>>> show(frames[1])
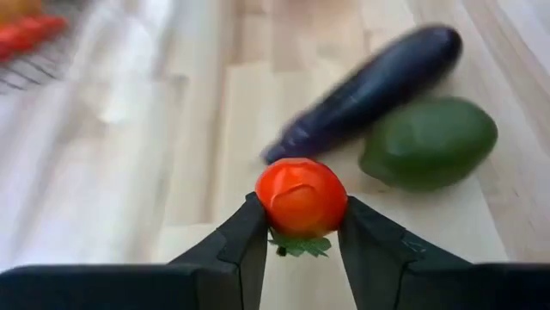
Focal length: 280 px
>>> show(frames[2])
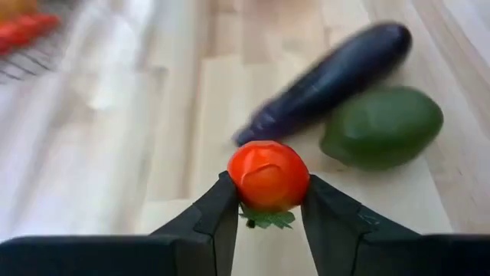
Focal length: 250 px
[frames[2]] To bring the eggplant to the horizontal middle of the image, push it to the left.
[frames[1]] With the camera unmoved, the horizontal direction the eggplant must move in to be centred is left.
